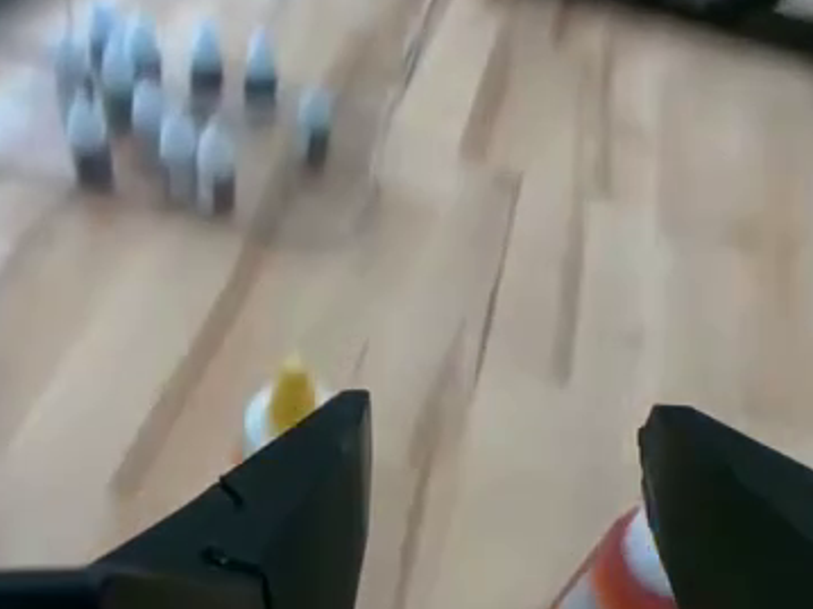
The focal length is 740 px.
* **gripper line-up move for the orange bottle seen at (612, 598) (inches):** right: 1.6; down: 4.3
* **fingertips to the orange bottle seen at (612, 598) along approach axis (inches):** 3.4
